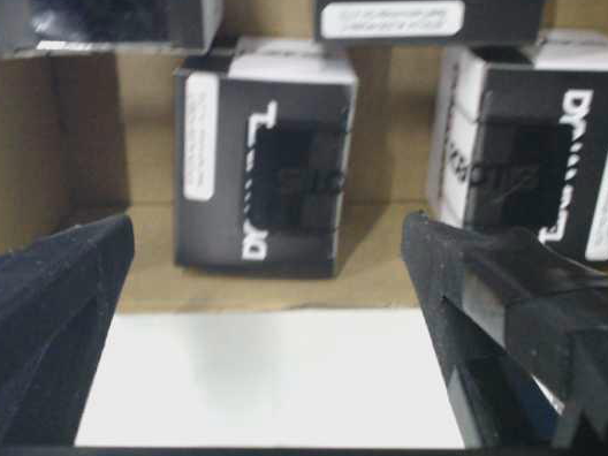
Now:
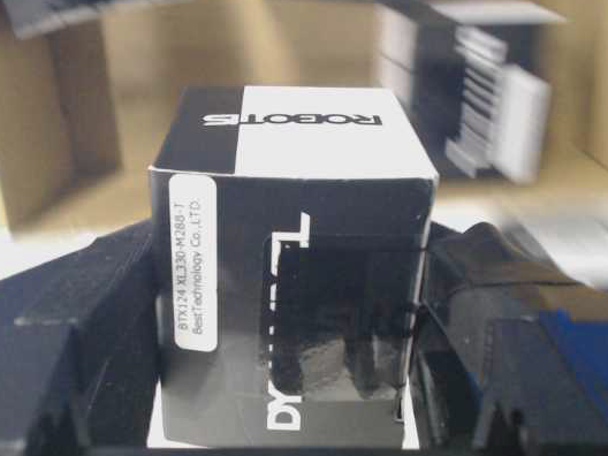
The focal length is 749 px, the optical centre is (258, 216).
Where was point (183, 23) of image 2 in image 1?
hidden
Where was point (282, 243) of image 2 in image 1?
moved
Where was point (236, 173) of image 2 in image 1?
moved
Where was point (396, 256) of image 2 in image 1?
moved
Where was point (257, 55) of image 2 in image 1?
hidden
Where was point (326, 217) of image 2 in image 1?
moved
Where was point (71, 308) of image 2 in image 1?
on the gripper
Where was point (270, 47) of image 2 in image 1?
hidden
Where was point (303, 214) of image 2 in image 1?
moved
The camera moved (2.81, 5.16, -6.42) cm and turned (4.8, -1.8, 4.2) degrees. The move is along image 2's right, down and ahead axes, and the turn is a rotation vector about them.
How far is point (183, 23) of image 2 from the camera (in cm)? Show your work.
Same point in image 1: hidden, so can't triangulate
Depth by eye ~ 30.7 cm
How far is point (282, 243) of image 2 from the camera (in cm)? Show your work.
Same point in image 1: it moved, so can't triangulate
Depth by eye ~ 12.0 cm
